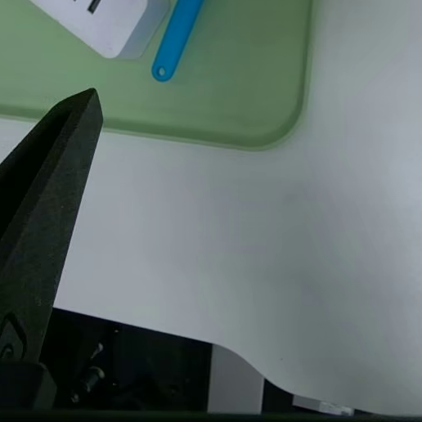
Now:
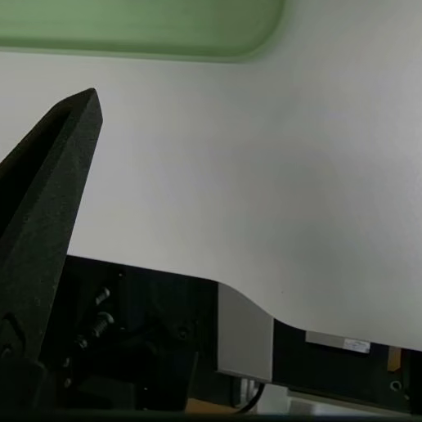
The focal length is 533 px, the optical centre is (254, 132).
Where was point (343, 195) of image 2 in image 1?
[343, 274]
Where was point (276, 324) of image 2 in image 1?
[266, 384]
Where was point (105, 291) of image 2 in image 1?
[98, 346]
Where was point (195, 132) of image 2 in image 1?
[212, 209]
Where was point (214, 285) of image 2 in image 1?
[209, 346]
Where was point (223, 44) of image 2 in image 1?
[245, 134]
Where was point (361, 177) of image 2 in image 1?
[361, 259]
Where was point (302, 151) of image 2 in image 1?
[309, 233]
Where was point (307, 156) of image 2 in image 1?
[313, 238]
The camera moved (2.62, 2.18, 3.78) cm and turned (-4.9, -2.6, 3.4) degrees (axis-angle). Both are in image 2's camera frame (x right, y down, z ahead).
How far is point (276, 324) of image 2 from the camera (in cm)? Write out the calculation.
In image 1: (266, 384)
Lens distortion: small
With the camera's turn undone = (266, 384) rotated by (4.9, 2.6, -3.4) degrees = (303, 329)
Disparity in x = 303 - 276 = 27 px
Pixels from centre = 303 - 254 = 49 px
Depth = (focal length * move right - pixels from centre * move ahead) / disparity = (533 * 2.62 - 49 * 3.78) / 27 = (1396.46 - 185.22) / 27 = 1211.24 / 27 = 44.9 cm
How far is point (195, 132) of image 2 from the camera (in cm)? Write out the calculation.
In image 1: (212, 209)
Lens distortion: small
With the camera's turn undone = (212, 209) rotated by (4.9, 2.6, -3.4) degrees = (240, 164)
Disparity in x = 240 - 195 = 45 px
Pixels from centre = 240 - 254 = -14 px
Depth = (focal length * move right - pixels from centre * move ahead) / disparity = (533 * 2.62 - (-14) * 3.78) / 45 = (1396.46 - (-52.92)) / 45 = 1449.38 / 45 = 32.2 cm
